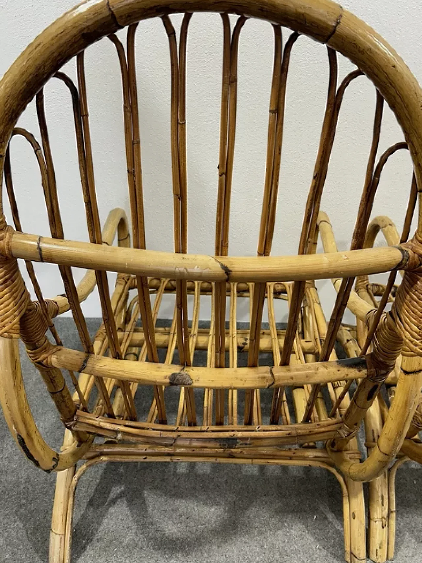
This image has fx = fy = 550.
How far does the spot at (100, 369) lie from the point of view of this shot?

85.7 cm

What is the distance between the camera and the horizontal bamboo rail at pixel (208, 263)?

70.0 cm

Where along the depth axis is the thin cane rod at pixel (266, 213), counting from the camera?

78.9 cm

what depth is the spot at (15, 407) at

82.5 cm

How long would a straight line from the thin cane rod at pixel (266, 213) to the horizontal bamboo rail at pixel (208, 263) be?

14.3 cm

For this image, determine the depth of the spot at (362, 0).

116.2 cm

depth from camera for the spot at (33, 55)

65.3 cm

